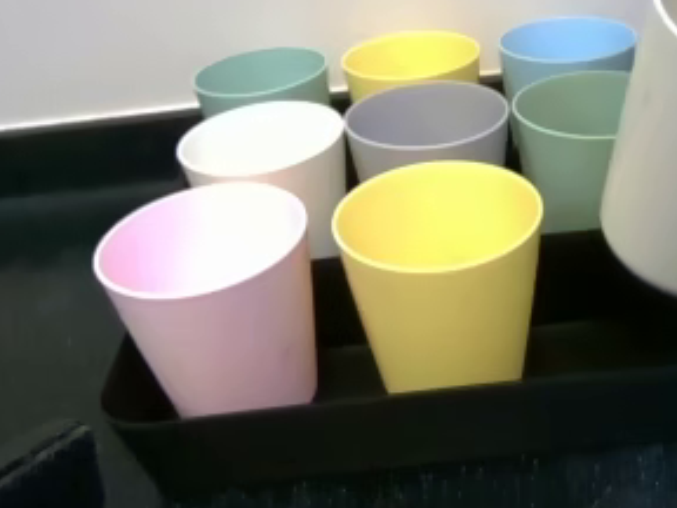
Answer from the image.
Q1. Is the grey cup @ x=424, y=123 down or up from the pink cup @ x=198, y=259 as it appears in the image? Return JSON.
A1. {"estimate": "up"}

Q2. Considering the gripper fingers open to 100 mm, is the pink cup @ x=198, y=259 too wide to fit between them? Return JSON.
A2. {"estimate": false}

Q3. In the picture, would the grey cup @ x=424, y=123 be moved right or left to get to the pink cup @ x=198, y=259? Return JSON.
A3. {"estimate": "left"}

